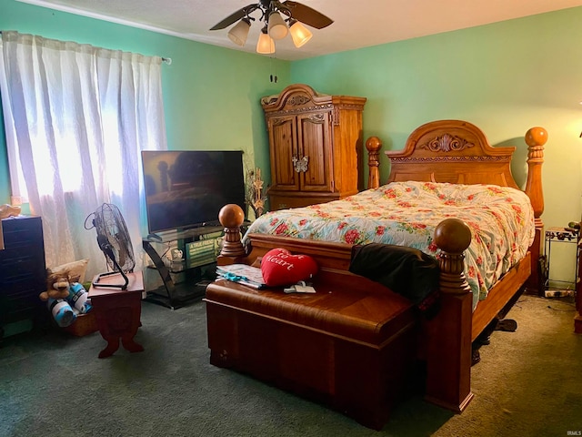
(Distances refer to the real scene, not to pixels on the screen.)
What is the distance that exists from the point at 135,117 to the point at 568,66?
3706 mm

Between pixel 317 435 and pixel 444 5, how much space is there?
10.7ft

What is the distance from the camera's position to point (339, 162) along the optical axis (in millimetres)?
4680

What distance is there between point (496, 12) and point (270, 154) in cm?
264

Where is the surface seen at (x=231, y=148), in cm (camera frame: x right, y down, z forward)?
(-65, -76, 483)

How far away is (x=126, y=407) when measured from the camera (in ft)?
7.33

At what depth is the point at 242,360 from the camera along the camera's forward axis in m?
2.51

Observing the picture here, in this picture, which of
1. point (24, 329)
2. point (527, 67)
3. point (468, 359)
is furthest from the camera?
point (527, 67)

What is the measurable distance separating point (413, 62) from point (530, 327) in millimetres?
2803

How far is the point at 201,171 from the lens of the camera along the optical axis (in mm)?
4172

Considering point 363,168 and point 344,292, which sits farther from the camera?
point 363,168

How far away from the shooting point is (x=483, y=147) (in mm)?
4090

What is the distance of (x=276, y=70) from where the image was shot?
17.5 feet

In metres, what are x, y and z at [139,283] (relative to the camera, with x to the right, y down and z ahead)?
(-1.02, 0.44, 2.98)

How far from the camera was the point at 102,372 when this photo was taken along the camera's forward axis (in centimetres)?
262

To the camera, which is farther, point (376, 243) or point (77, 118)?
point (77, 118)

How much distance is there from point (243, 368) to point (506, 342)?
1.68 m

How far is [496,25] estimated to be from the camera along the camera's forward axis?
4.01 m

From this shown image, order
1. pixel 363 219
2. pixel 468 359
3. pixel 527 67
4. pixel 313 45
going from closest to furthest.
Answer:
pixel 468 359
pixel 363 219
pixel 527 67
pixel 313 45

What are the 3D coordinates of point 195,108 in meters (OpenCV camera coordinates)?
(-0.95, -1.09, 4.42)

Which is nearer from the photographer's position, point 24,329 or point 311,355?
point 311,355

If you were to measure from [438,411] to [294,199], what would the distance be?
3204 millimetres

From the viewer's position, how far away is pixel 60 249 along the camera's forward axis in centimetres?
336
